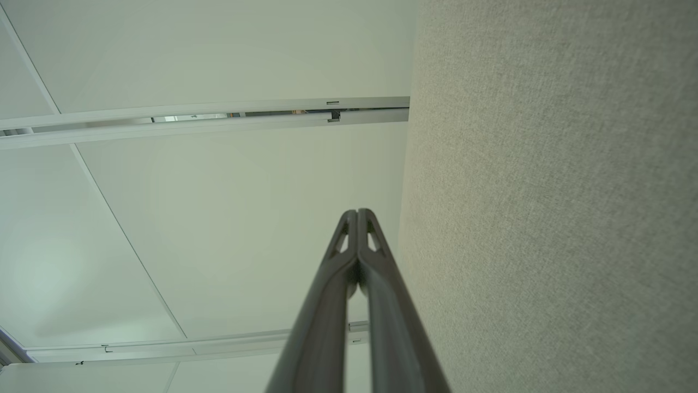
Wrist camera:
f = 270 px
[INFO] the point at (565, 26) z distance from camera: 14.2 centimeters.
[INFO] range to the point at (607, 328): 13.6 centimeters.
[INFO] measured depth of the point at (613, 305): 13.3 centimeters.
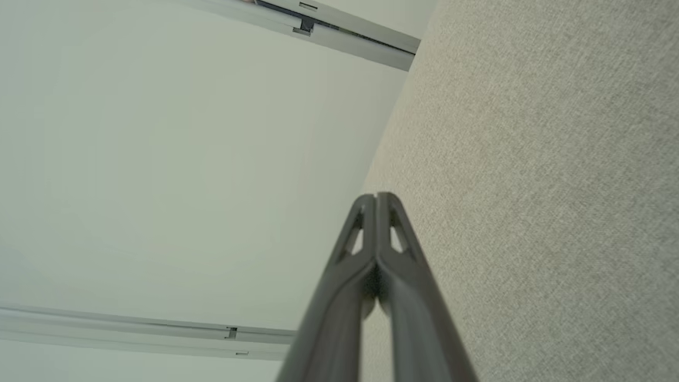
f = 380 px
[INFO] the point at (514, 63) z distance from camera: 24.1 centimeters.
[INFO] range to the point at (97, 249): 106.7 centimeters.
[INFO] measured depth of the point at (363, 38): 78.2 centimeters.
